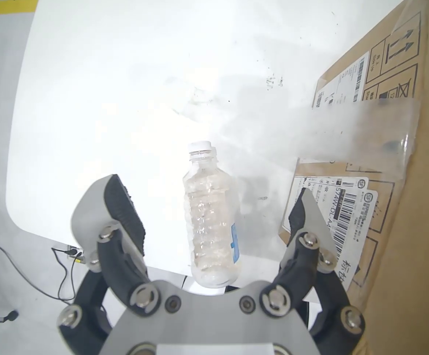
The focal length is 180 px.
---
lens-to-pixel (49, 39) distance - 0.252 m
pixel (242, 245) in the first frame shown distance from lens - 0.270 m
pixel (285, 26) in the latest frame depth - 0.241 m
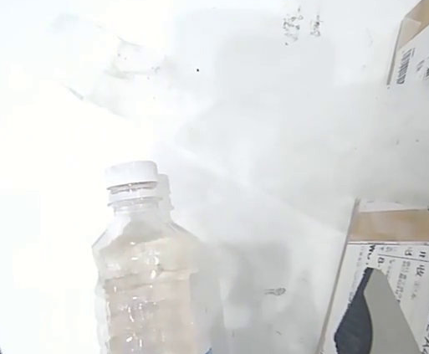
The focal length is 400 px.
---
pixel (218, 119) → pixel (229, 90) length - 0.019 m
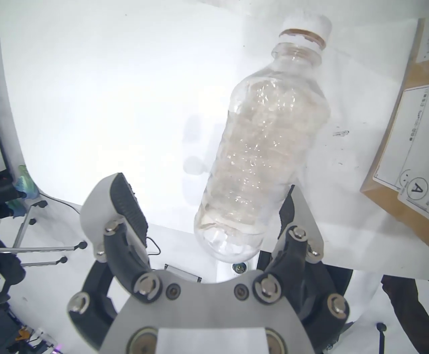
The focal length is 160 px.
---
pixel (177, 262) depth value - 1.097 m
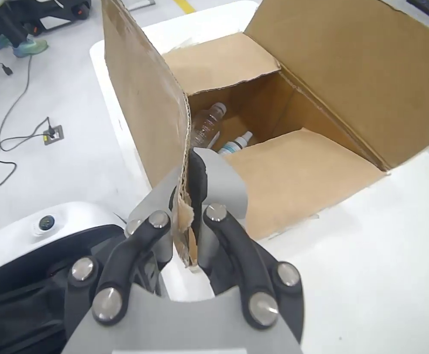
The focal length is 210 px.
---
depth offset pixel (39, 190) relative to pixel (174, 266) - 0.606 m
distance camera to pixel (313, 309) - 0.327 m
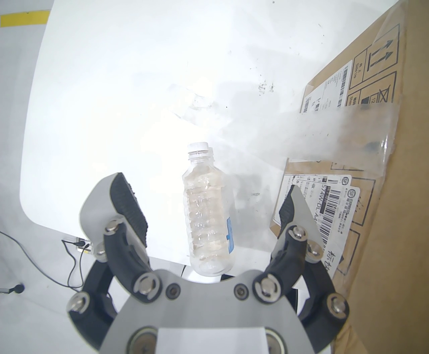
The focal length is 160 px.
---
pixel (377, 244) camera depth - 0.092 m
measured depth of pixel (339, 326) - 0.054 m
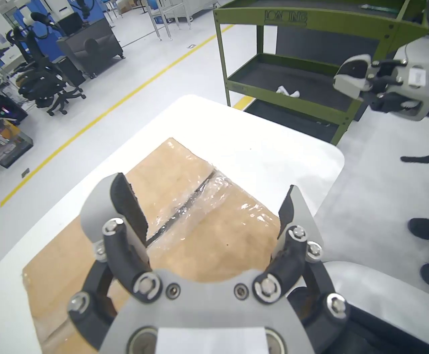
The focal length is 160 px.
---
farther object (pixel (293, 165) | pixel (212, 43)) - Pixel (212, 43)
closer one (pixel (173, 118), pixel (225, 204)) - Pixel (225, 204)
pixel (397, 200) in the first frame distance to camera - 0.099 m
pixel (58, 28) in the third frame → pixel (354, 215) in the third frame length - 0.382 m
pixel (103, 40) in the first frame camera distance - 0.251 m
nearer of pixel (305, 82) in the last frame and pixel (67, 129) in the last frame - Pixel (305, 82) in the last frame
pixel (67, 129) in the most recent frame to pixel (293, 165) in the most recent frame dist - 2.671 m
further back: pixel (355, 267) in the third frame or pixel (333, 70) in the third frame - Pixel (355, 267) in the third frame
